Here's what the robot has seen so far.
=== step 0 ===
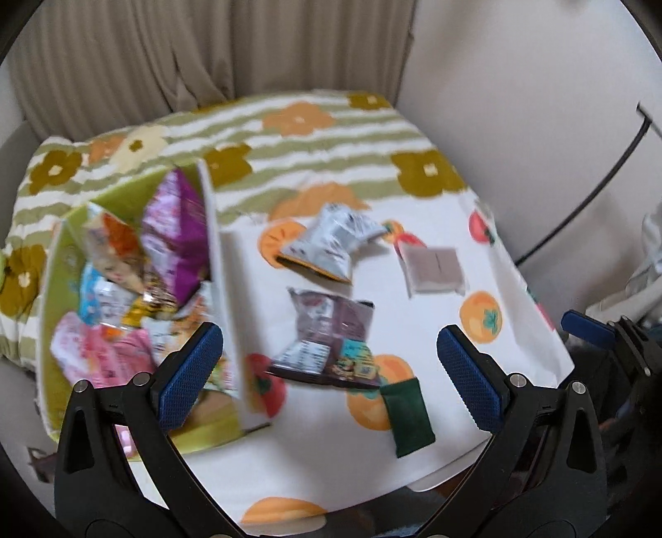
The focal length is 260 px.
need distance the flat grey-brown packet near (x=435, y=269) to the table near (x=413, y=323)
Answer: Looks like 8.5 cm.
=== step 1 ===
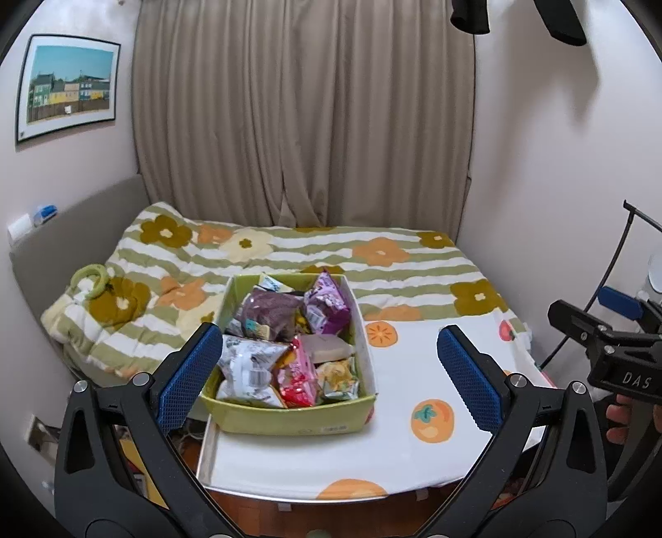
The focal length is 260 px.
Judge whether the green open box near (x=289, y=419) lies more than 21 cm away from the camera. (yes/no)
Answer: Yes
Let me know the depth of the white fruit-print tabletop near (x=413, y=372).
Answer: Around 51.1 cm.
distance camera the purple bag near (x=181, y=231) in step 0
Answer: It's roughly 23.2 cm from the lens.
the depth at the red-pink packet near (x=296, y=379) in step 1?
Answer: It's about 34.3 cm away.
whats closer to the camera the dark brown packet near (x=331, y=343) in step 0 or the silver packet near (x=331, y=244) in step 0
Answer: The dark brown packet sits closer.
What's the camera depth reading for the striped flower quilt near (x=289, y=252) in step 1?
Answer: Approximately 133.2 cm.
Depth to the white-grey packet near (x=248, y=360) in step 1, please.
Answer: Roughly 32.7 cm.
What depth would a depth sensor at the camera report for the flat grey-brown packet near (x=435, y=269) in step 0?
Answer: It's 35.4 cm away.
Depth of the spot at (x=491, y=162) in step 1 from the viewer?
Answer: Somewhere near 120.8 cm.
